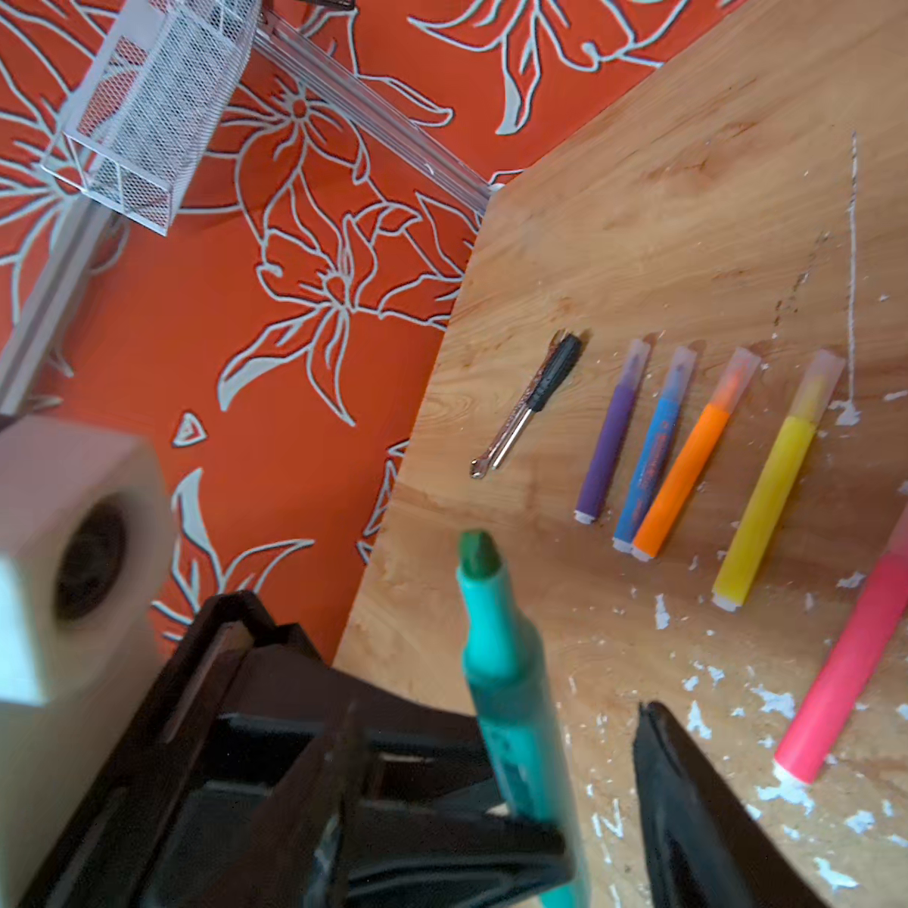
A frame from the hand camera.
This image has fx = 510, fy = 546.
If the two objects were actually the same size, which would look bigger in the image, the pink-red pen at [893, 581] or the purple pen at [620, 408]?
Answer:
the pink-red pen
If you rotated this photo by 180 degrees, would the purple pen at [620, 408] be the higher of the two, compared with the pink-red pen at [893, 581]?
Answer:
no
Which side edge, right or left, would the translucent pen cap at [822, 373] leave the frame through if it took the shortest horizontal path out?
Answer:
right
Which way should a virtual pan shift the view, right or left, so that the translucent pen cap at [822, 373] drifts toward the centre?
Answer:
right
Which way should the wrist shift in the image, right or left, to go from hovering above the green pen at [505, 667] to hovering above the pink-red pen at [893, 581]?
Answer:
right
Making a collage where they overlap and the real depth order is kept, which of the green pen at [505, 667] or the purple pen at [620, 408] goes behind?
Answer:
the purple pen
